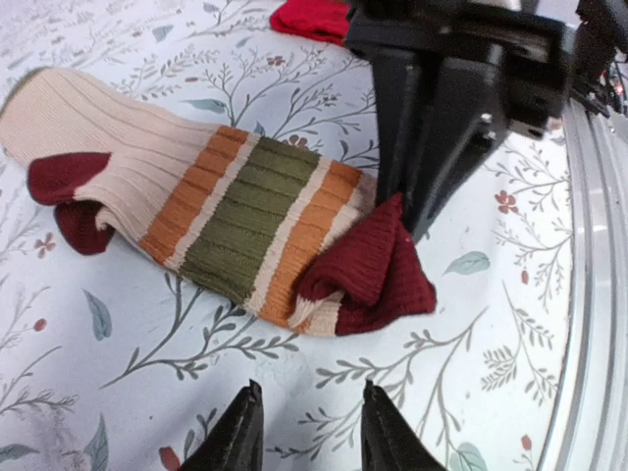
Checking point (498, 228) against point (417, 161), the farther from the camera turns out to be point (498, 228).
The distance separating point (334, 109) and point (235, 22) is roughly 144 mm.
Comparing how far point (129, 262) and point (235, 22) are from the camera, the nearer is point (129, 262).
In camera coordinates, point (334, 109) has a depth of 201 mm.
